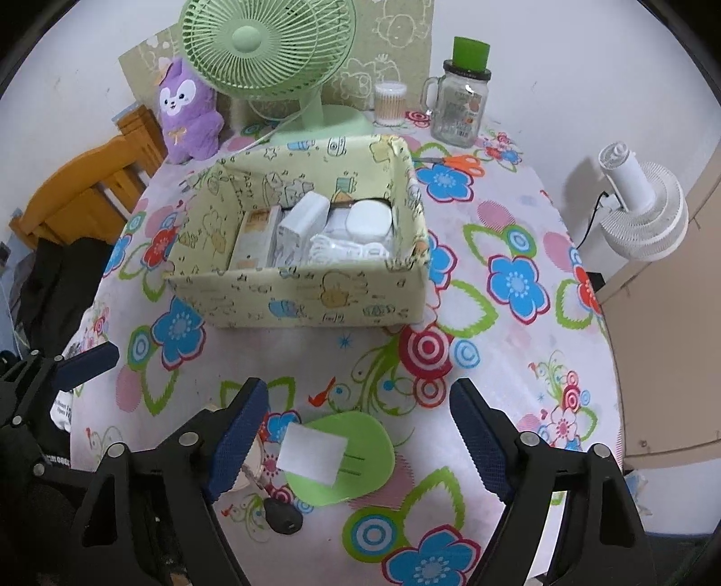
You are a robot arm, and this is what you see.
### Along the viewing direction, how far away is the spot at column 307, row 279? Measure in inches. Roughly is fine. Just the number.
7

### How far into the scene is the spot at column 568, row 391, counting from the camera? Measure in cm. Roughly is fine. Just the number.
21

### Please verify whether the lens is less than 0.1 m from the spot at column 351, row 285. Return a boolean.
false

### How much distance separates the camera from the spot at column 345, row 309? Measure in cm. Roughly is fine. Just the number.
20

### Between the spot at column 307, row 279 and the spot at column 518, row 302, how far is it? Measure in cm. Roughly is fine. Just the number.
22

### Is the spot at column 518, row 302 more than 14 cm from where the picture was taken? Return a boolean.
true

